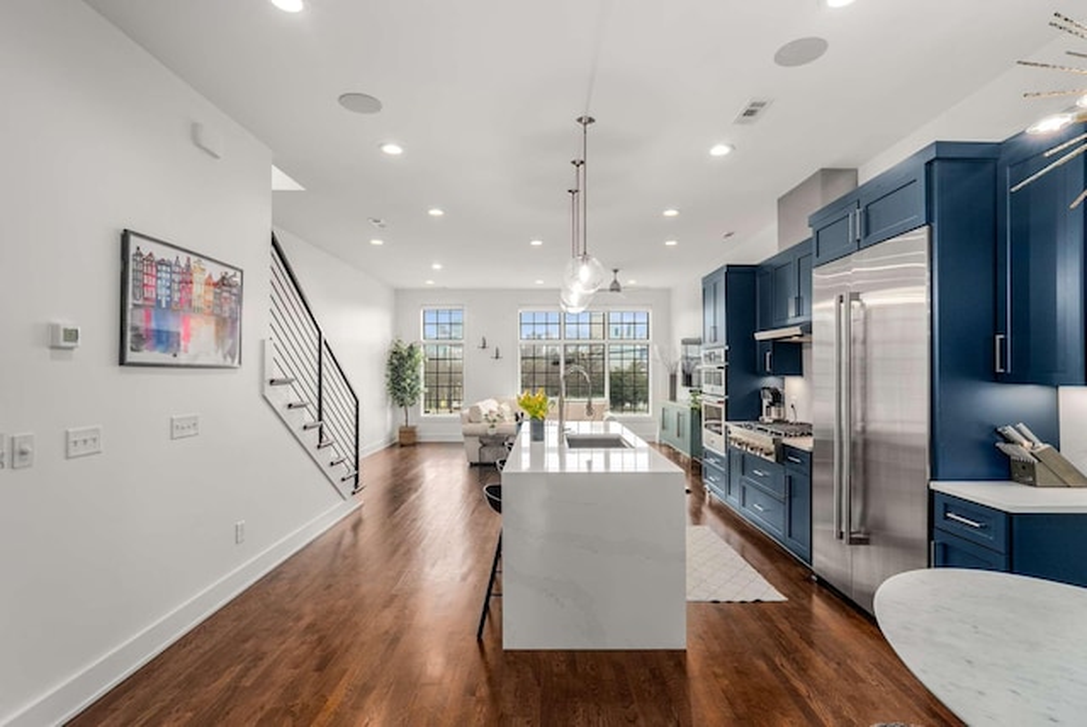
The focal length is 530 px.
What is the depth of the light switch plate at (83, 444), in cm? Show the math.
Edges: (64, 442), (101, 442)
Physical size ≈ 16.1 cm
Apparent size = 101 − 64 = 37 px
Distance = focal length × physical size ÷ apparent size = 530 × 16.1 ÷ 37 = 230.6 cm
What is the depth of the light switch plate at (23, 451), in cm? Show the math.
Edges: (22, 433), (22, 468)
Physical size ≈ 13.4 cm
Apparent size = 468 − 433 = 35 px
Distance = focal length × physical size ÷ apparent size = 530 × 13.4 ÷ 35 = 202.9 cm
